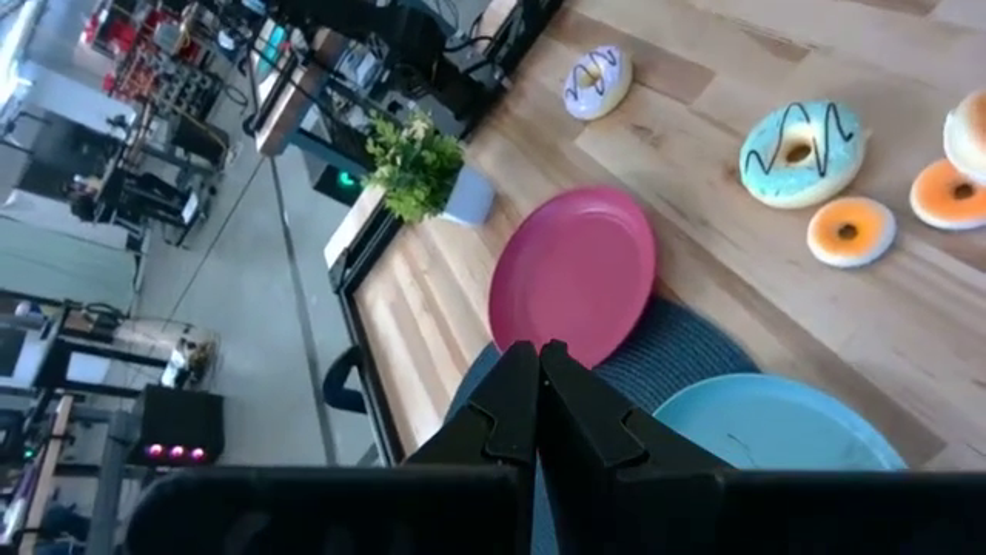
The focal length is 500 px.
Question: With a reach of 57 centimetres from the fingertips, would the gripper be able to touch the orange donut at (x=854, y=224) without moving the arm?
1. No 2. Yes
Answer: 2. Yes

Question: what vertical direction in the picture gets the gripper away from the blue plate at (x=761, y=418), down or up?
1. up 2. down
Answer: 1. up

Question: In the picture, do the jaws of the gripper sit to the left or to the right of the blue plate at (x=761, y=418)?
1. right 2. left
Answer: 2. left

